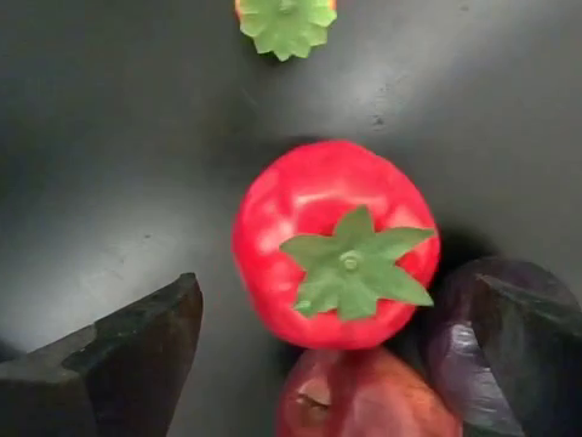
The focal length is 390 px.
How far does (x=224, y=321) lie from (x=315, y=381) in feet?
0.19

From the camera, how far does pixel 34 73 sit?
5.77 inches

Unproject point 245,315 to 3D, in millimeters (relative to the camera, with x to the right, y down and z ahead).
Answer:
(-21, 45, 182)

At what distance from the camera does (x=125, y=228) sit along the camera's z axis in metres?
0.17

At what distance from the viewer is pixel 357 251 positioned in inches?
4.10

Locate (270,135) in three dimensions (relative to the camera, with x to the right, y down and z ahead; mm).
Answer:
(-8, -33, 158)

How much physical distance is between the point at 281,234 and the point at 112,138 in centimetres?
8.7

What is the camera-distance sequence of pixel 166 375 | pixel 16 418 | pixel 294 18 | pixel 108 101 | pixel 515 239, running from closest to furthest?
pixel 16 418
pixel 166 375
pixel 294 18
pixel 108 101
pixel 515 239

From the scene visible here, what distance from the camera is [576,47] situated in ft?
0.51

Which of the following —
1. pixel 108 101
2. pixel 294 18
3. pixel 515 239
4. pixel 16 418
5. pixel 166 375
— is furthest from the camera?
pixel 515 239

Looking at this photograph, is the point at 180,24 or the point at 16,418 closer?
the point at 16,418

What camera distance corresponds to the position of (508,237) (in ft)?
0.58

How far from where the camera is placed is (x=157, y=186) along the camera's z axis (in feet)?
0.53

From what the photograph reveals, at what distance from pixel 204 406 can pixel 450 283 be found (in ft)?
0.45

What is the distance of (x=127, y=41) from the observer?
0.476ft

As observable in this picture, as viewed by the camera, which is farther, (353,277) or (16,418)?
(353,277)

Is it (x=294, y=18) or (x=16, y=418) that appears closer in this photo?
(x=16, y=418)

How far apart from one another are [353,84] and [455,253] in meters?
0.09

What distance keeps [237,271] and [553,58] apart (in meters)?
0.16

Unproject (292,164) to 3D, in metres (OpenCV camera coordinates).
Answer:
(0.001, -0.016, 0.121)

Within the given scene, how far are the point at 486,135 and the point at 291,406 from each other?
13.5 cm

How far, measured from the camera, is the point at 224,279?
0.18 metres

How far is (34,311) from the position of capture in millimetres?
176
